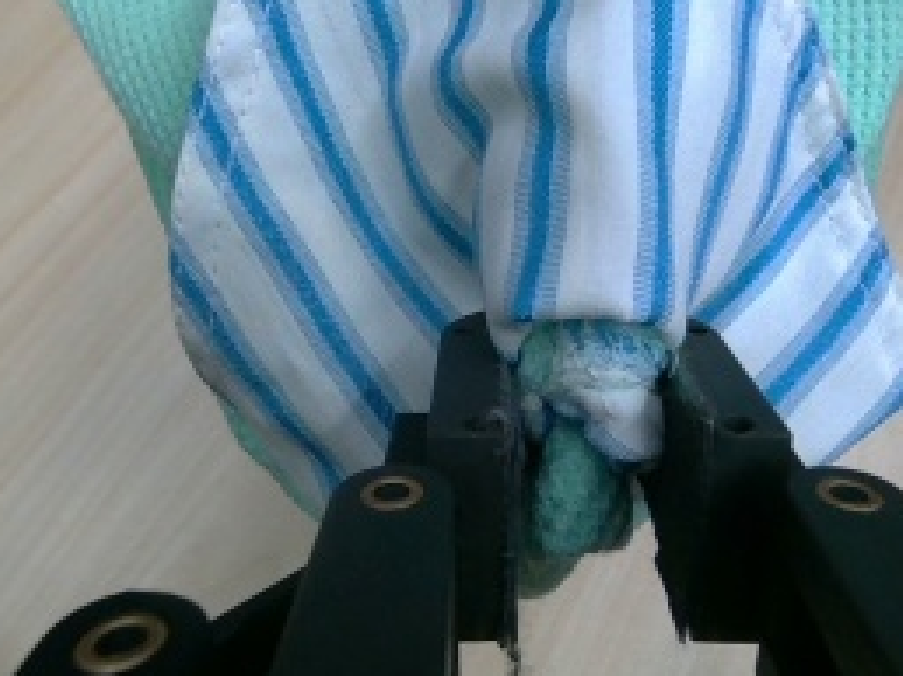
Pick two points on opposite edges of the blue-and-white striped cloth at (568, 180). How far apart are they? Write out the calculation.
Physical size ≈ 9.1 cm
Endpoints: (173, 218), (853, 153)
Apparent size = √((853 − 173)² + (218 − 153)²) = 683 px
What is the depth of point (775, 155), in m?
0.096
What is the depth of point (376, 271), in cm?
10.8
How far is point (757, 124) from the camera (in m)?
0.094
